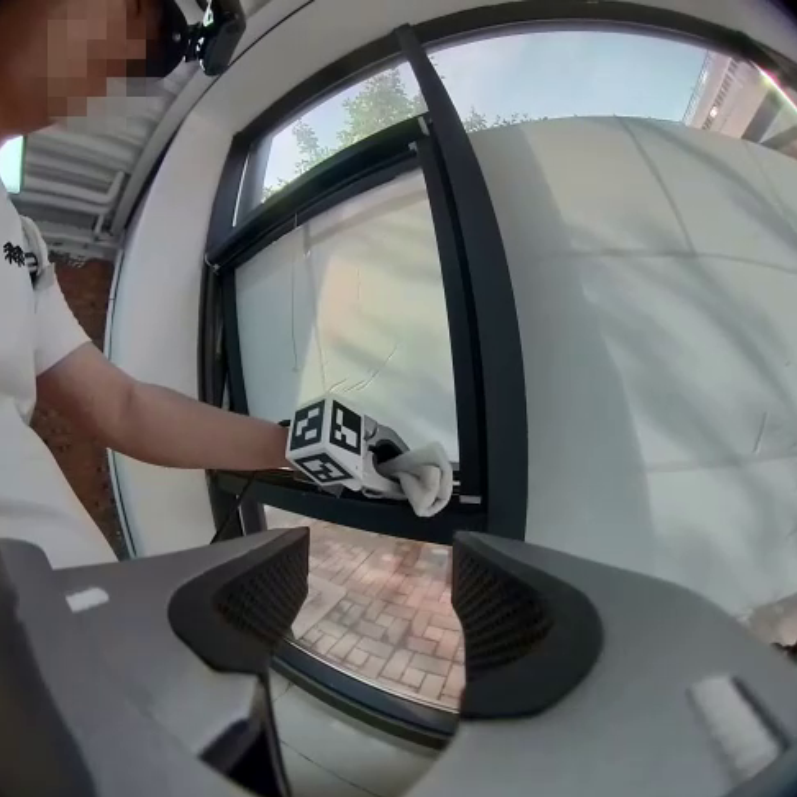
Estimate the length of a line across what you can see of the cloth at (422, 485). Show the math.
Actual span: about 8.7 cm
Endpoints: (407, 451), (435, 512)
Apparent span = sqrt((435 - 407)^2 + (512 - 451)^2) = 67 px
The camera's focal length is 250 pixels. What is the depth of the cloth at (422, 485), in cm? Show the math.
Depth = focal length * actual span / apparent span = 250 * 8.7 / 67 = 32.5 cm
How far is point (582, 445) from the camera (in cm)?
37.1
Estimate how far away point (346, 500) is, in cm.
46.8
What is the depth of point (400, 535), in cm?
43.0
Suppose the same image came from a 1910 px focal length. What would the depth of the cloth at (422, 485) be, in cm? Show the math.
Depth = focal length * actual span / apparent span = 1910 * 8.7 / 67 = 248.0 cm
